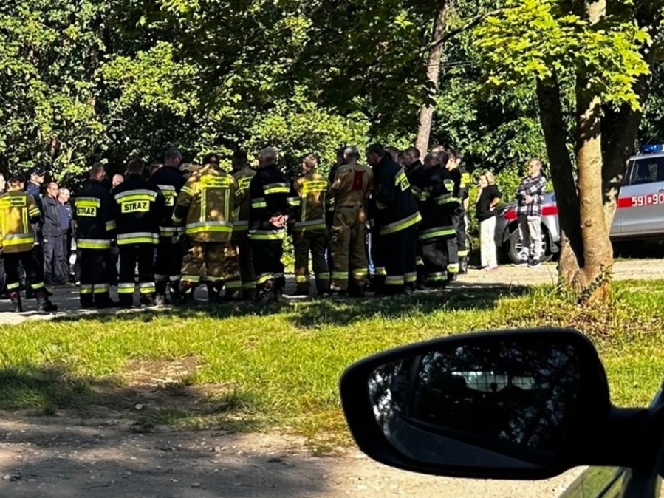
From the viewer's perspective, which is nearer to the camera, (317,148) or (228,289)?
(228,289)

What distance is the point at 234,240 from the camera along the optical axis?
47.4 feet

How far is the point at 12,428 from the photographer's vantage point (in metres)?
7.82

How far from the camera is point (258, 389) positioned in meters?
8.73

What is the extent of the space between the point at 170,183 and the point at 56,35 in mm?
12990

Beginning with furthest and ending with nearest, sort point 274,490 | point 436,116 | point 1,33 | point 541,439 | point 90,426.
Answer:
point 436,116, point 1,33, point 90,426, point 274,490, point 541,439

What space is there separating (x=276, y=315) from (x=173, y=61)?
10.5 ft

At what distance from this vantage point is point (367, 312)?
12274mm

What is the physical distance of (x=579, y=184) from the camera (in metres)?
10.3

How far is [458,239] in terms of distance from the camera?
17.3 metres

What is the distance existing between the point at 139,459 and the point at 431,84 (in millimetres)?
6191

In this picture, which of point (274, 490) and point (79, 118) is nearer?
point (274, 490)

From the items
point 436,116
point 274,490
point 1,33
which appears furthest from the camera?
point 436,116

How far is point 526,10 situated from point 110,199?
23.3 feet

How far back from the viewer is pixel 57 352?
1036cm

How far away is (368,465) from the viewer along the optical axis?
262 inches

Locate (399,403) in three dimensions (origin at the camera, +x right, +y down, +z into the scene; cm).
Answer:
(10, 24, 176)

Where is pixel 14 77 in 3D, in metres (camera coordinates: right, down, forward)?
(-7.44, -4.02, 26.37)

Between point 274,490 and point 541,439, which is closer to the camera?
point 541,439

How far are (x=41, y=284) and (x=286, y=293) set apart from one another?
138 inches

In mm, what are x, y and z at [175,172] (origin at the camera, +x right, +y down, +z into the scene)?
(-2003, -978, 14479)

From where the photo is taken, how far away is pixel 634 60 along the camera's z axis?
856 centimetres

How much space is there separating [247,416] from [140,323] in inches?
175
